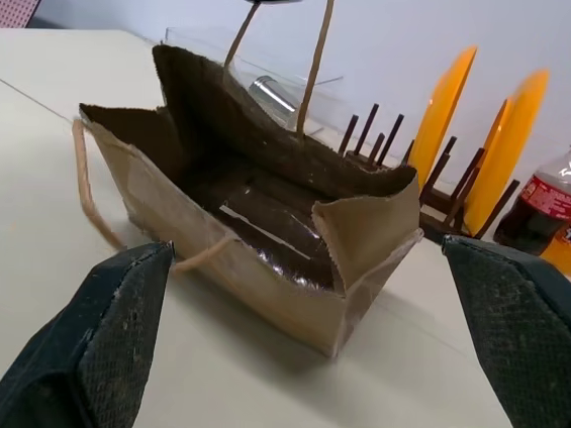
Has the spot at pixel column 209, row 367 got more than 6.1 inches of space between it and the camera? Yes
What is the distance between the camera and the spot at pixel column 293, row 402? 9.1 inches
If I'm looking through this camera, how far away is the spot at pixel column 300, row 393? 9.3 inches
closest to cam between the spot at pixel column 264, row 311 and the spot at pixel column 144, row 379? The spot at pixel column 144, row 379
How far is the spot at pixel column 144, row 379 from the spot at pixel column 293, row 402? 6.8 inches
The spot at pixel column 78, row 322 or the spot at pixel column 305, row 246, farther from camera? The spot at pixel column 305, row 246
